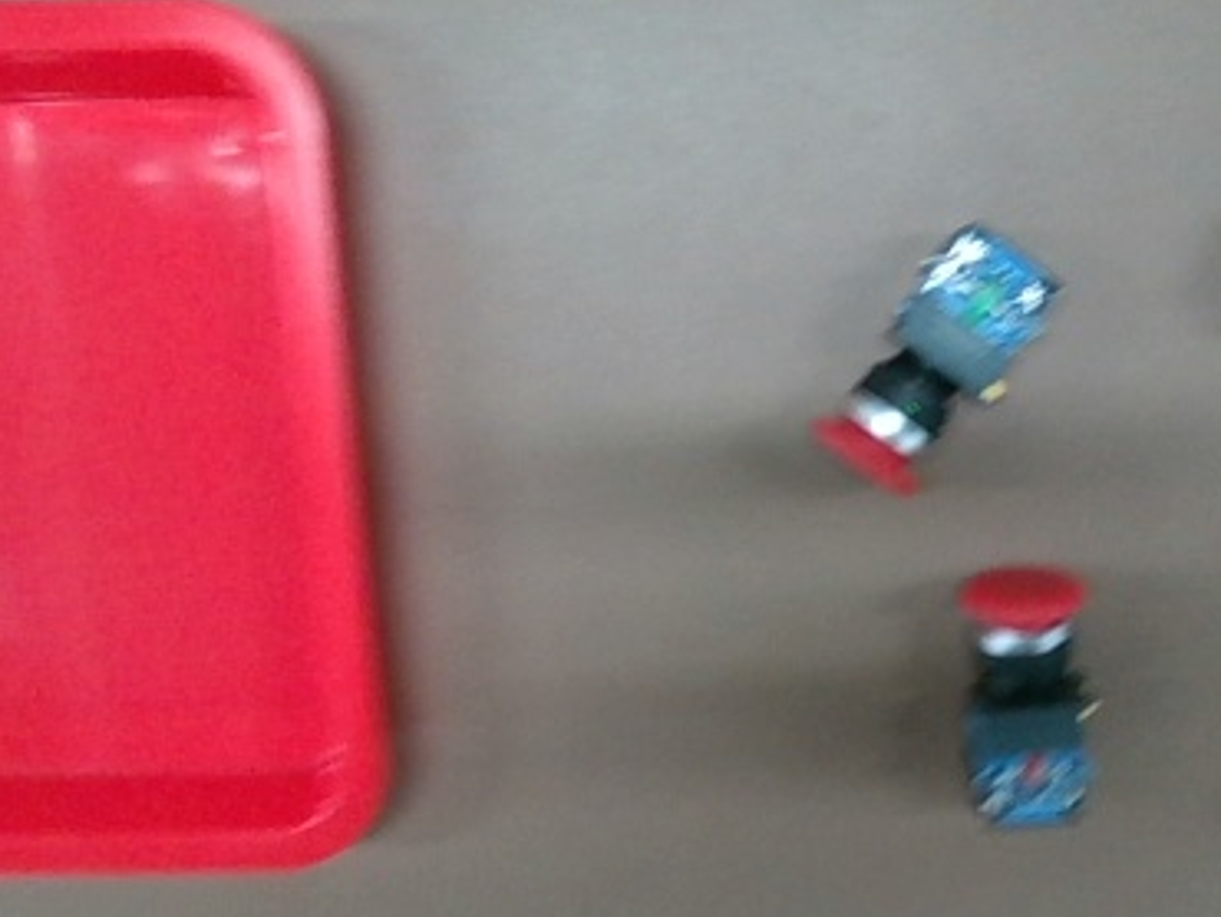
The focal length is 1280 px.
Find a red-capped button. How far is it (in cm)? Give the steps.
Position in the image: (1024, 598)
Opposite edges: (958, 598), (1087, 598)
Apparent size = 1087 - 958 = 129 px
Physical size ≈ 4.0 cm
Distance = focal length * physical size / apparent size = 1280 * 4.0 / 129 = 39.7 cm
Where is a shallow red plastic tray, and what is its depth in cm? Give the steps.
Position in the image: (44, 608)
Opposite edges: (32, 0), (49, 868)
Apparent size = sqrt((49 - 32)^2 + (868 - 0)^2) = 868 px
Physical size ≈ 26.4 cm
Distance = focal length * physical size / apparent size = 1280 * 26.4 / 868 = 38.9 cm
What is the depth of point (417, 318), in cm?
40.0
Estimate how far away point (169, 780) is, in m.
0.427
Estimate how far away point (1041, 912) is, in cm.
44.6
